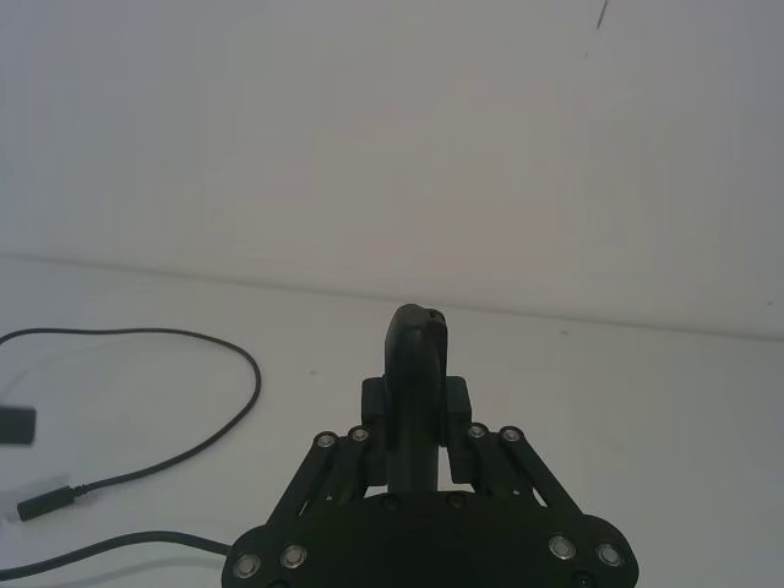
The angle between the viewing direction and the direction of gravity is 65°.
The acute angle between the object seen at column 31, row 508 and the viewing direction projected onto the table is 52°.
